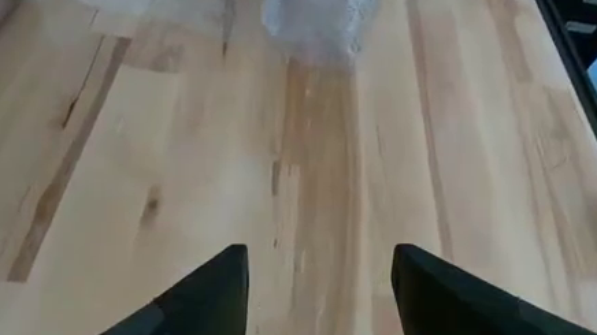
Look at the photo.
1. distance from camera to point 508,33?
Looks like 41.3 cm.
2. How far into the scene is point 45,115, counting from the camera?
Looks like 27.0 cm.
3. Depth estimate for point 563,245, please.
27.9 cm, roughly.
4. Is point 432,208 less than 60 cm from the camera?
Yes
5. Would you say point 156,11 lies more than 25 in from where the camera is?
No
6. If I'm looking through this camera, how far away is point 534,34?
Its depth is about 41.9 cm.
